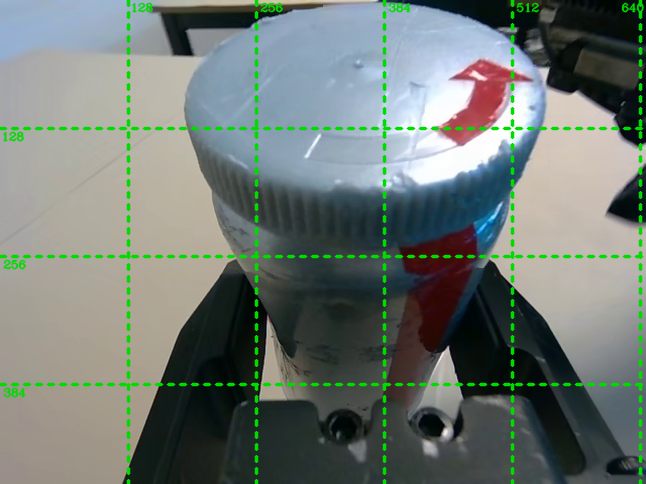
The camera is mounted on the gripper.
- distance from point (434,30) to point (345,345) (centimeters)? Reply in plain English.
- It's about 6.1 centimetres.
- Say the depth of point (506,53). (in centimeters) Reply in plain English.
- 6.5 centimetres from the camera.
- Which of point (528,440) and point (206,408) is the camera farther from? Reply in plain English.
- Point (206,408), I'd say.
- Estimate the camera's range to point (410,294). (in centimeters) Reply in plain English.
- I'd say 6.8 centimetres.
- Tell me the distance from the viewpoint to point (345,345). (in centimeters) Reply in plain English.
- The camera is 8.1 centimetres from point (345,345).
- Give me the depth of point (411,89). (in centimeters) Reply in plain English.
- The camera is 6.1 centimetres from point (411,89).
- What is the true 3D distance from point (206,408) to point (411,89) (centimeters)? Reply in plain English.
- roughly 6.8 centimetres
